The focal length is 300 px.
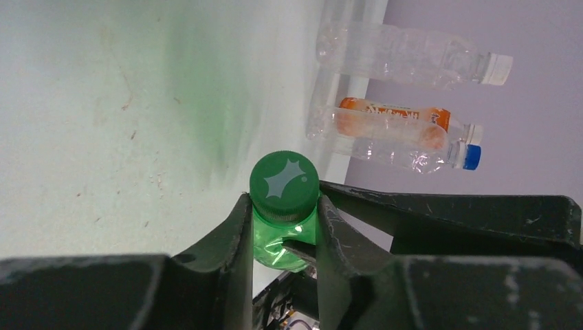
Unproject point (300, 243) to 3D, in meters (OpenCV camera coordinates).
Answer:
(0.004, 0.040, 0.153)

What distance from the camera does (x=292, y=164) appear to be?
0.415ft

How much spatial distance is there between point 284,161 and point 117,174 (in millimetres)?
104

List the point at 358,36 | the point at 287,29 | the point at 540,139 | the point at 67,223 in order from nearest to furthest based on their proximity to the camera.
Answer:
the point at 67,223 < the point at 287,29 < the point at 358,36 < the point at 540,139

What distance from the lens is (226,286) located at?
0.061m

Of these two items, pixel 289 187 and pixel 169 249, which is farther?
pixel 169 249

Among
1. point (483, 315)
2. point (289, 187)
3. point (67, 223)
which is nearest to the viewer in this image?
point (483, 315)

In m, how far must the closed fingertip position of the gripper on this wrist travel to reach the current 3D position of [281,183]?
0.028

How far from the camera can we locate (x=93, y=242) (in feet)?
0.536

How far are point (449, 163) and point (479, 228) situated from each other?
0.763 ft

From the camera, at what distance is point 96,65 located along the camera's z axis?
14.1 centimetres

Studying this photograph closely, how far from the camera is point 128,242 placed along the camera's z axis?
185 millimetres

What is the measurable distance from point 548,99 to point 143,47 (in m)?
0.767

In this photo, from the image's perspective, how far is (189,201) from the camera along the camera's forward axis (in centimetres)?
22.9

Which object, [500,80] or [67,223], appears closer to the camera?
[67,223]

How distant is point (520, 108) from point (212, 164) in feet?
2.263

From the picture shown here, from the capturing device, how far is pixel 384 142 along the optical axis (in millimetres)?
387

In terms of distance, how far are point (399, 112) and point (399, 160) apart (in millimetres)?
115

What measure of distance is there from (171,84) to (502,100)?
710 mm

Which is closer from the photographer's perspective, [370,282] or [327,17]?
[370,282]

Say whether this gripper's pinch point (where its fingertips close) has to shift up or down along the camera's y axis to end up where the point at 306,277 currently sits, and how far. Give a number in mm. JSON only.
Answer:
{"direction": "down", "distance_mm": 179}

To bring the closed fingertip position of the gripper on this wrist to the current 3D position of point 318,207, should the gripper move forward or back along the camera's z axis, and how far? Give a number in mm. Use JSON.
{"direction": "back", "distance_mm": 26}

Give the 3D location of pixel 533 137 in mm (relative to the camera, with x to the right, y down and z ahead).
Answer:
(514, -60, 627)

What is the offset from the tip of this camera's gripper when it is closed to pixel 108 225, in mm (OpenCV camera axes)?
(-104, 17, 20)

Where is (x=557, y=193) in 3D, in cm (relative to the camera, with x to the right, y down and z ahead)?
(56.0, 5.9, 62.1)

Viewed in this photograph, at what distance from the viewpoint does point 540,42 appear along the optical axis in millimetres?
609

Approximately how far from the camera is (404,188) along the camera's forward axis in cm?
73.4
